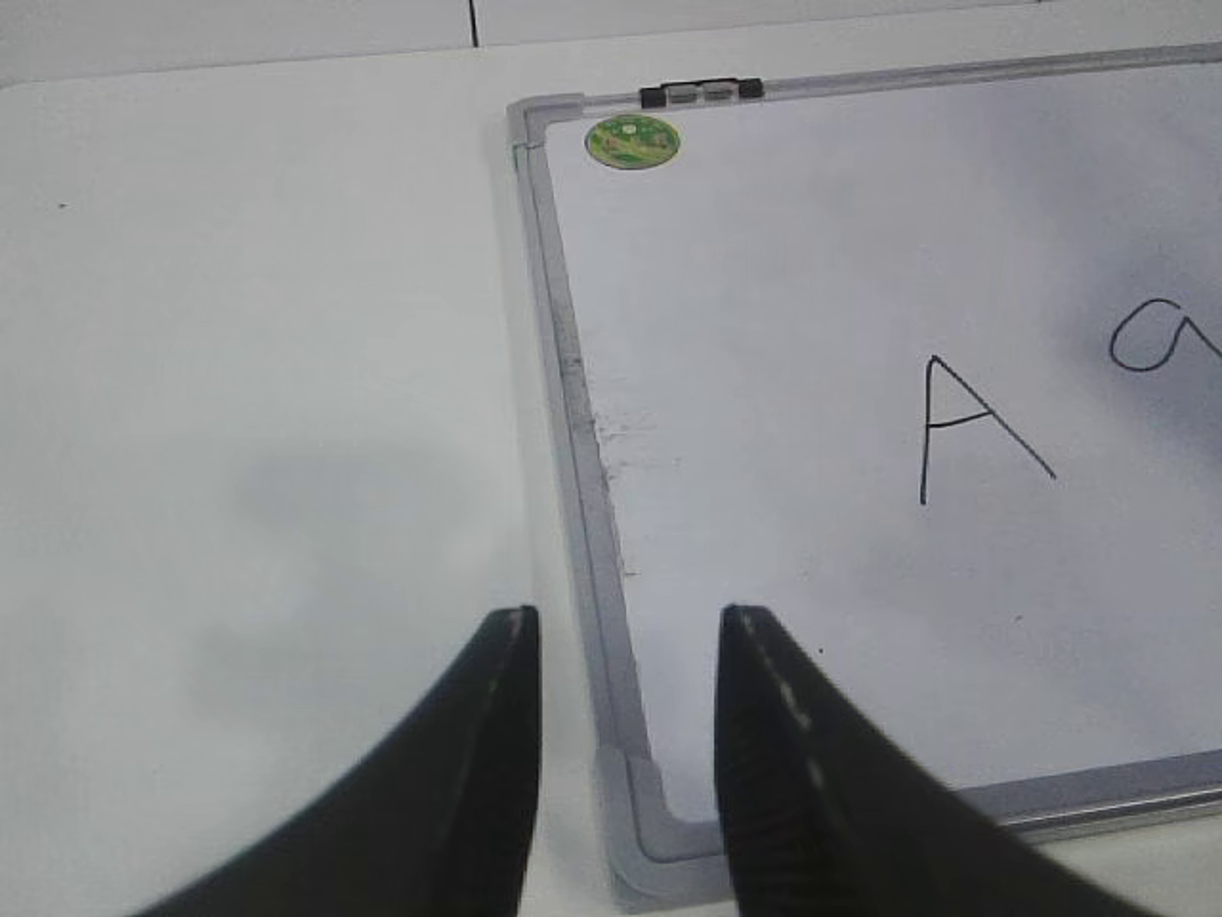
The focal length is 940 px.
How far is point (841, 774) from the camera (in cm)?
8.0
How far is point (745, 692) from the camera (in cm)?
9.7
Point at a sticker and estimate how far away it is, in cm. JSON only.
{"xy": [625, 142], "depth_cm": 54.2}
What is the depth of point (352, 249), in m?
0.488
